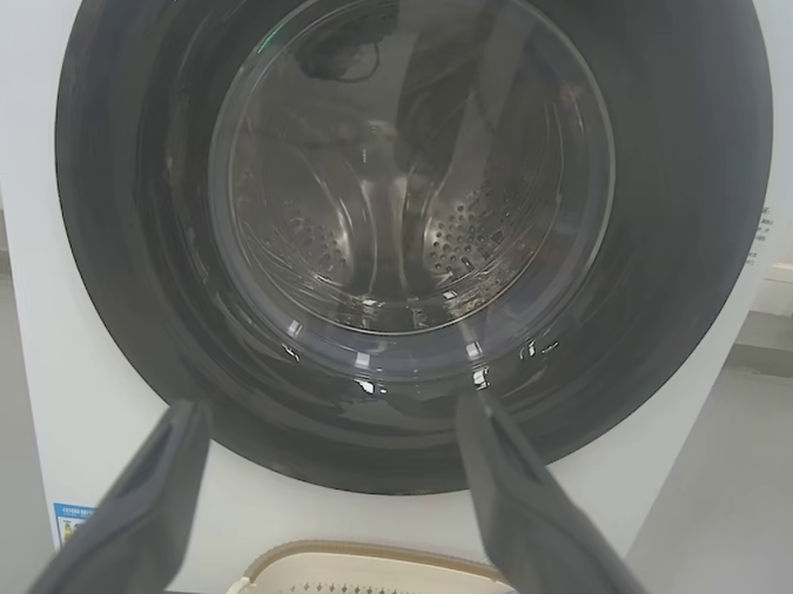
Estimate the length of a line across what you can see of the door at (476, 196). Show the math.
Real size: about 48.7 cm
Opposite edges: (59, 196), (763, 196)
Size in pixels = 763 - 59 = 704 px
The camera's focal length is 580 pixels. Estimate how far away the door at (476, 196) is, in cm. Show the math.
Distance = focal length * real size / size in pixels = 580 * 48.7 / 704 = 40.1 cm
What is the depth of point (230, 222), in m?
0.457
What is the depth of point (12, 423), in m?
0.878
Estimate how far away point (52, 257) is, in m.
0.447
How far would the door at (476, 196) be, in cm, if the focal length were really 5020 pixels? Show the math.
Distance = focal length * real size / size in pixels = 5020 * 48.7 / 704 = 347.3 cm
